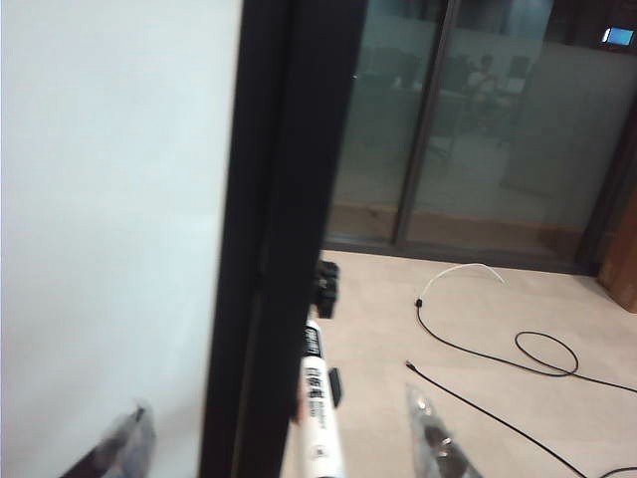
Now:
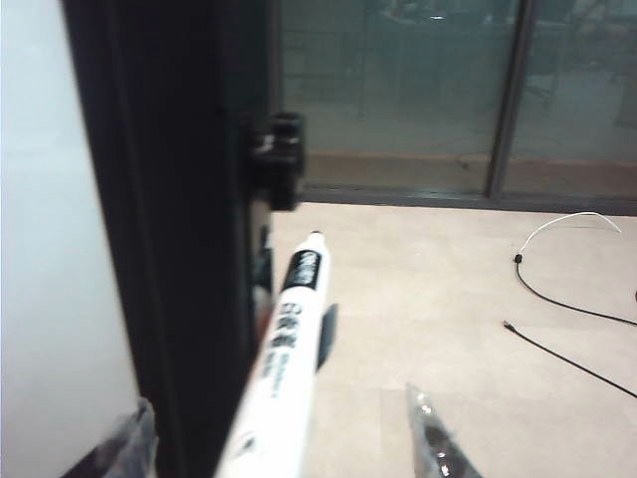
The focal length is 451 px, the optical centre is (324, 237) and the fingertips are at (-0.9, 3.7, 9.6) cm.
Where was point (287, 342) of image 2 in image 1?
[318, 394]
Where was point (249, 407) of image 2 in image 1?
[310, 433]
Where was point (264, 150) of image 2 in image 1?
[320, 285]
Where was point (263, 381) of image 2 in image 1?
[313, 418]
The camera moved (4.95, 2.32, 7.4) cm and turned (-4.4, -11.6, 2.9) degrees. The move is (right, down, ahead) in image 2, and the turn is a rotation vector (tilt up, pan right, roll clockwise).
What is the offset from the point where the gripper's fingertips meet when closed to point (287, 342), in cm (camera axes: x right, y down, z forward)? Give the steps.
In image 1: (318, 394)
Lens distortion: small
With the camera's turn undone = (318, 394) rotated by (4.4, 11.6, -2.9) degrees = (417, 356)
Shift in x = 417 - 287 = 130 px
Pixels from centre = 417 - 324 = 93 px
Depth = (focal length * move right - pixels from centre * move ahead) / shift = (451 * 4.95 - 93 * 7.4) / 130 = (2232.45 - 688.2) / 130 = 1544.25 / 130 = 11.9 cm
Right of the camera = (x - centre x) * depth / focal length = (287 - 324) * 11.9 / 451 = -1.0 cm
Down from the camera = (y - centre y) * depth / focal length = (342 - 237) * 11.9 / 451 = 2.8 cm
Offset = (right, down, depth) - fingertips = (-1.0, 2.8, 11.9) - (-0.9, 3.7, 9.6) = (-0.1, -0.9, 2.3) cm
Between the fingers? no
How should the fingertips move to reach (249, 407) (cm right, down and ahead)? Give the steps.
In image 1: (310, 433)
Lens distortion: small
With the camera's turn undone = (310, 433) rotated by (4.4, 11.6, -2.9) degrees = (410, 394)
Shift in x = 410 - 249 = 161 px
Pixels from centre = 410 - 324 = 86 px
Depth = (focal length * move right - pixels from centre * move ahead) / shift = (451 * 4.95 - 86 * 7.4) / 161 = (2232.45 - 636.4) / 161 = 1596.05 / 161 = 9.9 cm
Right of the camera = (x - centre x) * depth / focal length = (249 - 324) * 9.9 / 451 = -1.6 cm
Down from the camera = (y - centre y) * depth / focal length = (407 - 237) * 9.9 / 451 = 3.7 cm
Offset = (right, down, depth) - fingertips = (-1.6, 3.7, 9.9) - (-0.9, 3.7, 9.6) = (-0.7, 0.0, 0.3) cm
Between the fingers? yes
